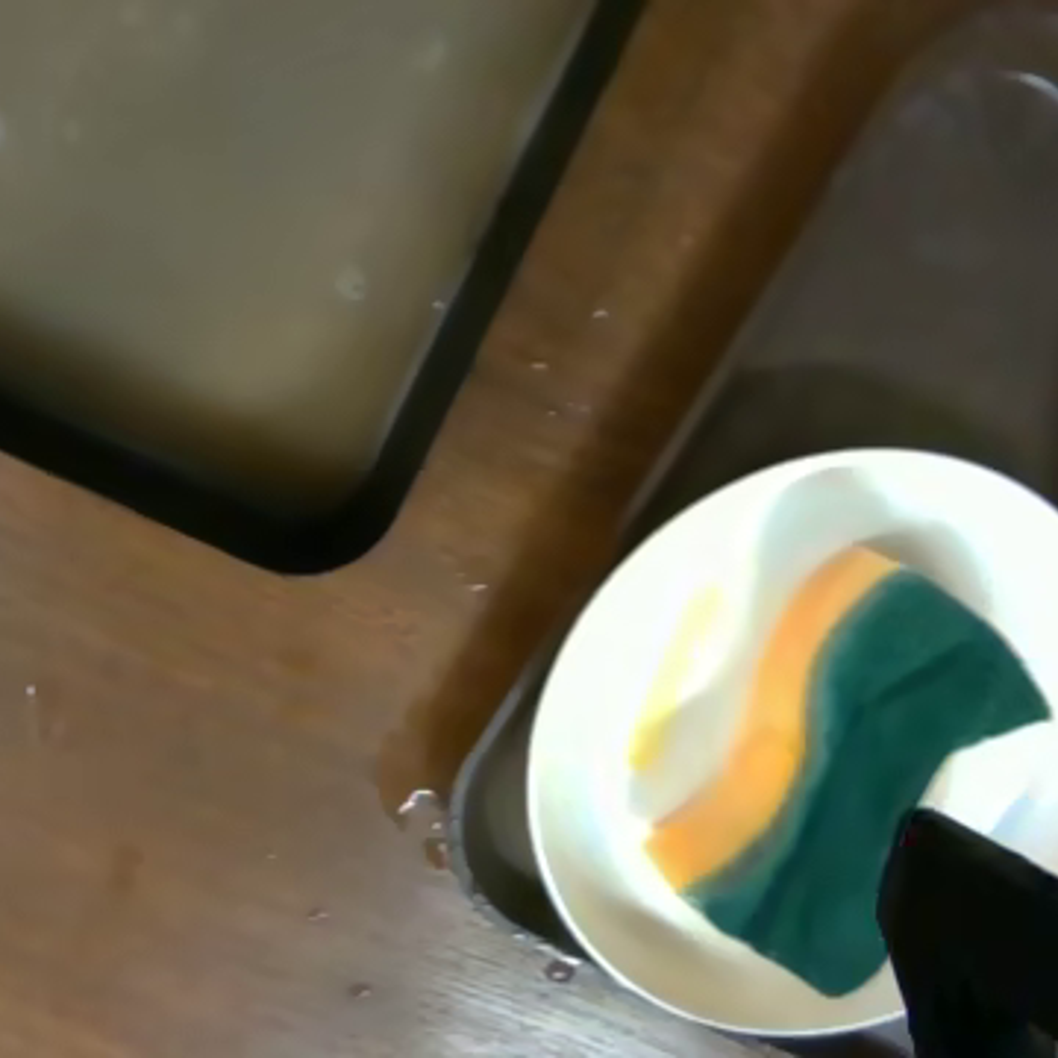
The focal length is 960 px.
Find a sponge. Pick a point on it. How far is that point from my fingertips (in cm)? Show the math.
Where the fingertips would meet: pixel (409, 870), depth ~ 9.5 cm
Sponge: pixel (891, 680), depth ~ 25.9 cm
Forward = object depth - fingertip depth = 25.9 - 9.5 = 16.4 cm
Right of the fingertips ~ 13.0 cm
Down from the fingertips ~ 0.7 cm
Straight-line distance = sqrt(forward**2 + right**2 + down**2) = sqrt(16.4**2 + 13.0**2 + 0.7**2) = 20.9 cm
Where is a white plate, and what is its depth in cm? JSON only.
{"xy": [918, 504], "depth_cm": 27.7}
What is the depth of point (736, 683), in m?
0.292
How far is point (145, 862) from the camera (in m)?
0.291
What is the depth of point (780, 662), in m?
0.278
